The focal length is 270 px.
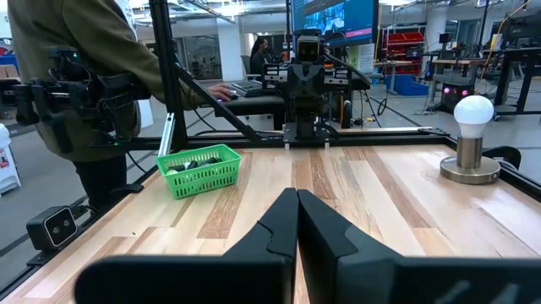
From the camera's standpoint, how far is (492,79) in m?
4.431

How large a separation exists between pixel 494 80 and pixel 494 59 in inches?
20.24

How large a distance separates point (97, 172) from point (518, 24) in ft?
16.923

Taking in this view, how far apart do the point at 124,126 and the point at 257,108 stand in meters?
0.522

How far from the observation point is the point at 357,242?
0.062 meters

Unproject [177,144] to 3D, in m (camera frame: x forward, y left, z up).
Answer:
(0.788, 0.270, 0.022)

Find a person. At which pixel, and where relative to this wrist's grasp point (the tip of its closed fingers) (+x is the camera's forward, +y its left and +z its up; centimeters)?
(106, 46), offset (62.9, 45.9, 30.7)

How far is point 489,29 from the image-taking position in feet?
14.106

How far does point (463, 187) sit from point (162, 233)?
52.9 cm

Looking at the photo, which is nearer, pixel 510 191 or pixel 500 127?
pixel 510 191

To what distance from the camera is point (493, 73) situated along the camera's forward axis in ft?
14.353

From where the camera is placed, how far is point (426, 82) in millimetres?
5149

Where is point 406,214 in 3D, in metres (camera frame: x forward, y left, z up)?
(0.428, -0.213, -0.097)

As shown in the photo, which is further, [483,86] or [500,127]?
[483,86]

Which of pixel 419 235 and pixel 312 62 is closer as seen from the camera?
pixel 419 235

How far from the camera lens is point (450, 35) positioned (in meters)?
4.595

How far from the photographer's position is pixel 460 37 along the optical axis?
180.33 inches

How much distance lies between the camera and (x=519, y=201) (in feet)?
1.452
